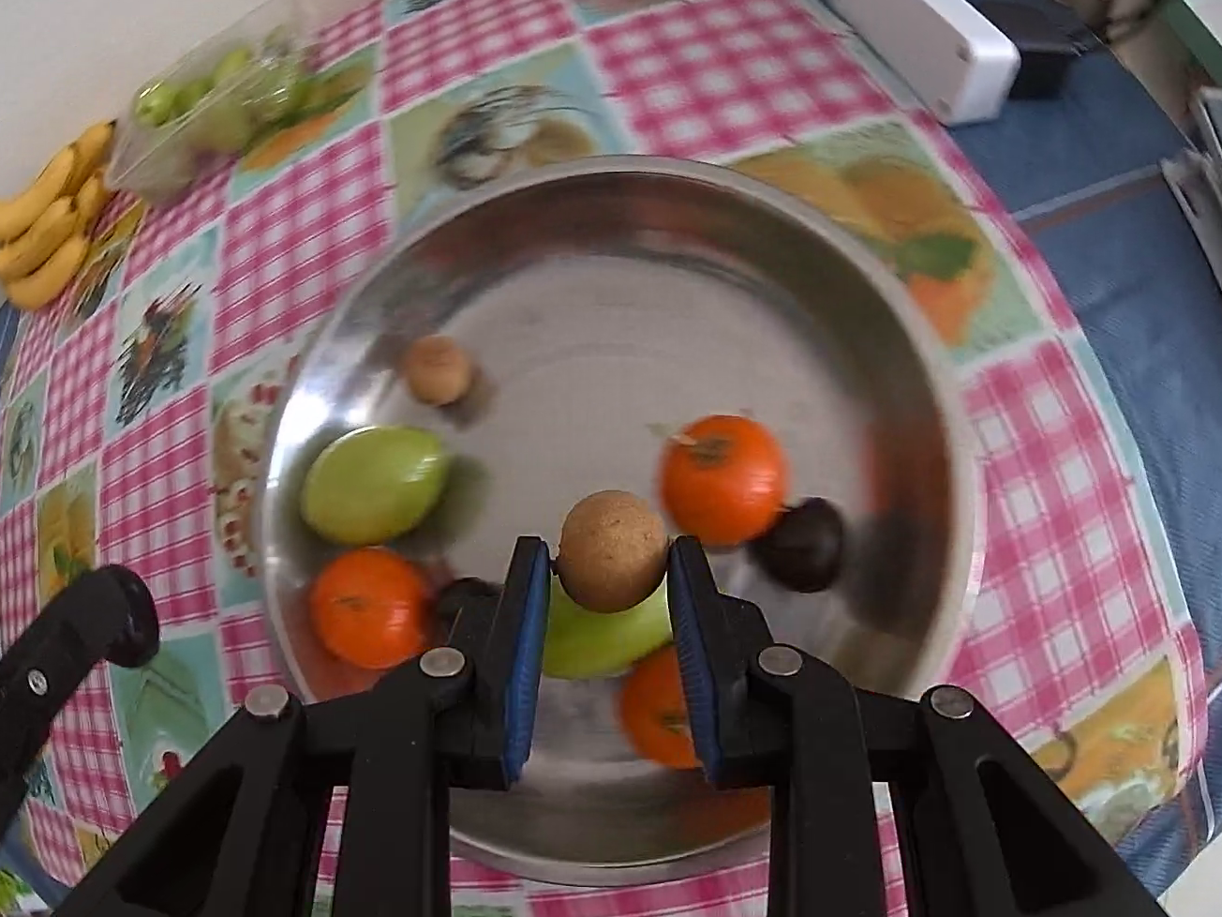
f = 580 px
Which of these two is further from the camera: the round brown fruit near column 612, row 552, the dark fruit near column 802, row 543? The dark fruit.
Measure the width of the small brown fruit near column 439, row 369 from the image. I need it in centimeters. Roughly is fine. I'd estimate 3 cm.
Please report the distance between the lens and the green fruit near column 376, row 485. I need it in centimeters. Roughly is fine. Somewhere near 17 cm.
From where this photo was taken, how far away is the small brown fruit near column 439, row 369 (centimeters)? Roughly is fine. Somewhere near 20 cm.
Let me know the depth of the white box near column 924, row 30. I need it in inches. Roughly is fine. Roughly 7 in.
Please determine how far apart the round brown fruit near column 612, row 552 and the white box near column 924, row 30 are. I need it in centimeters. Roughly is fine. Around 25 cm, point to point.
